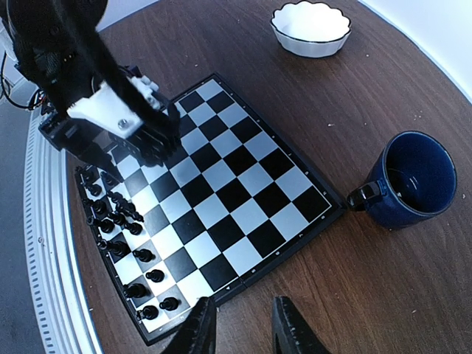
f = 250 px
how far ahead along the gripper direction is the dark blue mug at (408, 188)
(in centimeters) 17.2
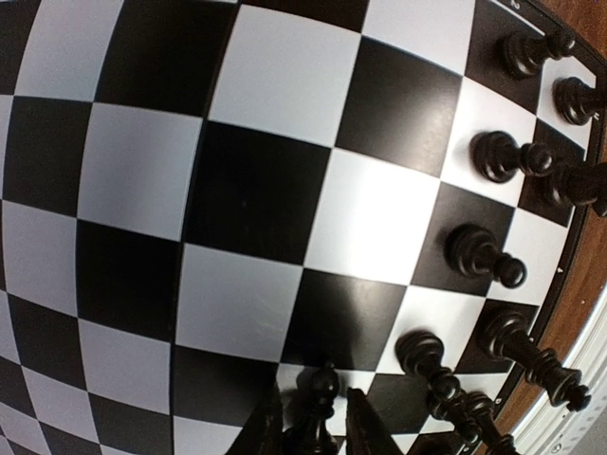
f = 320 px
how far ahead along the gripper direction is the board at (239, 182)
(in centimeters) 1.2
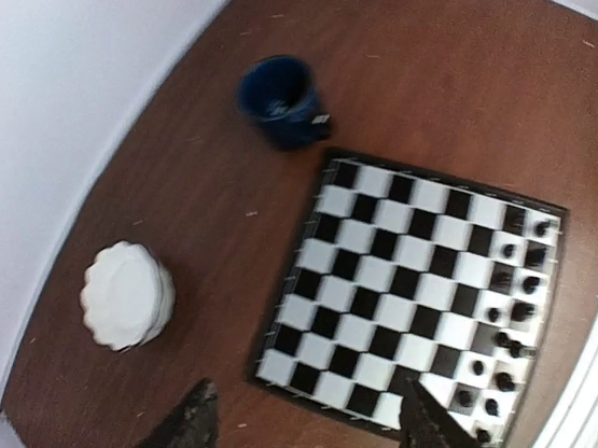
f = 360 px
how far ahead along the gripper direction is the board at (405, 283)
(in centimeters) 22.6
